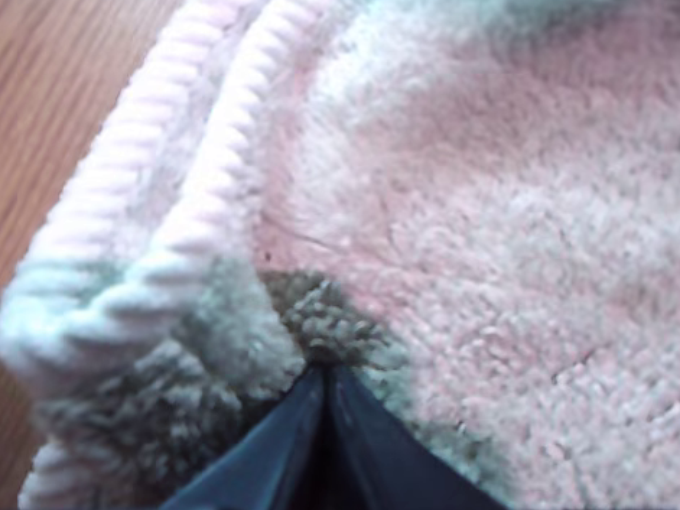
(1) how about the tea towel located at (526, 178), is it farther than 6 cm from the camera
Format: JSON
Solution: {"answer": true}
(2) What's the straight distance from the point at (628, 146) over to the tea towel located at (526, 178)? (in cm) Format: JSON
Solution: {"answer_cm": 2.0}
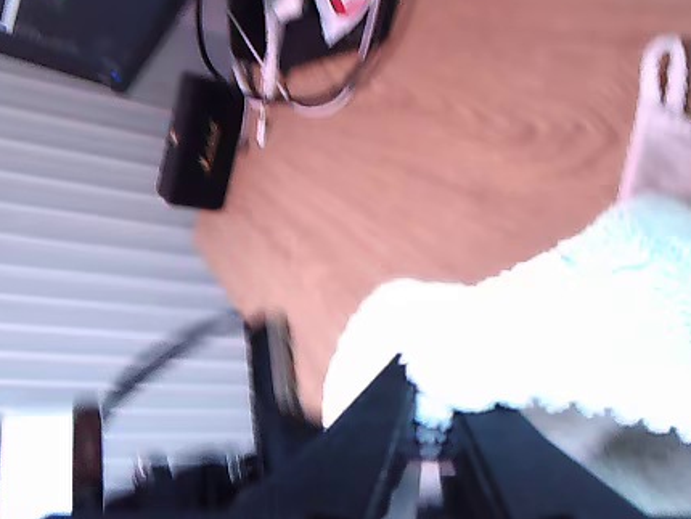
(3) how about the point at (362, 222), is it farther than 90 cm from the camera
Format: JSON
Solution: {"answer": false}
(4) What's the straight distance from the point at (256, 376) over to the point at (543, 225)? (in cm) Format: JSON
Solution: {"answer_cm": 18.1}
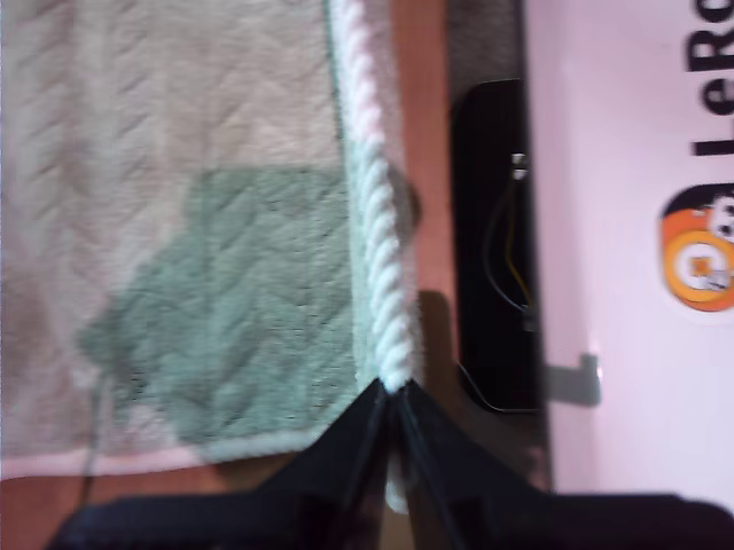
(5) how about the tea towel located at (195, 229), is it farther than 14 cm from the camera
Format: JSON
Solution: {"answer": true}
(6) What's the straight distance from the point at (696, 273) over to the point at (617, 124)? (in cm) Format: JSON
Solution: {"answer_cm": 6.4}
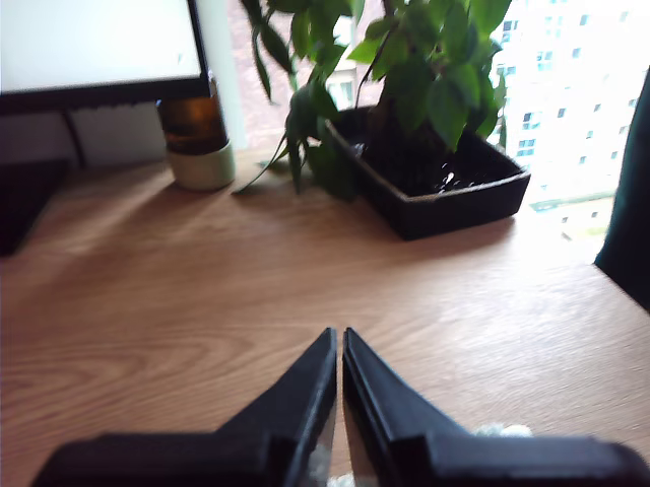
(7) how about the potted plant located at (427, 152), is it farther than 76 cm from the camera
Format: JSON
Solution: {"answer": false}
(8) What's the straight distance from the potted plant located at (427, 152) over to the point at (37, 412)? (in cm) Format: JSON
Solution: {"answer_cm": 33.4}
